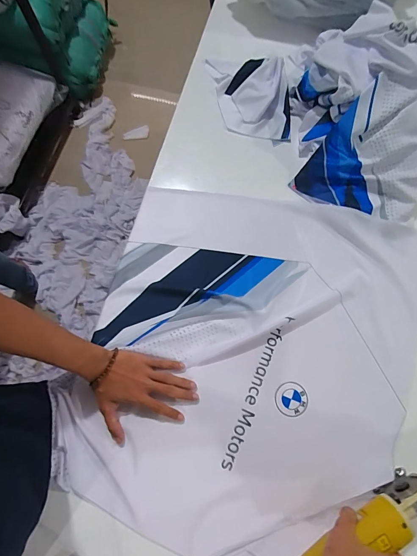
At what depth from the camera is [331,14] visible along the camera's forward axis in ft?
2.469

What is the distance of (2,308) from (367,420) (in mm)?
582

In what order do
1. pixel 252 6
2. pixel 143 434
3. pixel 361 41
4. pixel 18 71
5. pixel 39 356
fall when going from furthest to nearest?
1. pixel 18 71
2. pixel 252 6
3. pixel 361 41
4. pixel 143 434
5. pixel 39 356

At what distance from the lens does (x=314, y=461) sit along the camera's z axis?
1.701 ft

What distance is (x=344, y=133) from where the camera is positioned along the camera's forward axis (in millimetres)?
640

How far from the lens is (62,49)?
1547mm

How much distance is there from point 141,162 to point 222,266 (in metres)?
1.351

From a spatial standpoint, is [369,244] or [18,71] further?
[18,71]

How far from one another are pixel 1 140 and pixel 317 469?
5.560ft

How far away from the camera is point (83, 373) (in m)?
0.517

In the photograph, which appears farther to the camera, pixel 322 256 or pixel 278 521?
pixel 322 256

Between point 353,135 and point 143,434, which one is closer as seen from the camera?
point 143,434

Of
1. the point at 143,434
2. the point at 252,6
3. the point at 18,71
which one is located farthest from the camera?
the point at 18,71

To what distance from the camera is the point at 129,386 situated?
53.4 centimetres

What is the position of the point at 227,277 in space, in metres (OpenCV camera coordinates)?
(0.038, 0.002, 0.629)

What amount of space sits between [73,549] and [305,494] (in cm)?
37.2

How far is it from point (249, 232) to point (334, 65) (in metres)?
0.360

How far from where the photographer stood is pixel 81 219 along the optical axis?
1573mm

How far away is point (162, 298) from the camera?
2.040 feet

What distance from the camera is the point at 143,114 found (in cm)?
175.4

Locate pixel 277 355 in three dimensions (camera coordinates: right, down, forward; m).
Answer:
(0.127, 0.145, 0.578)

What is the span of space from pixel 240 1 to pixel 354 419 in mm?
1023

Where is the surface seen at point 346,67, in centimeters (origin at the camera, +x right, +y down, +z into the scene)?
(26.4, -39.8, 61.9)
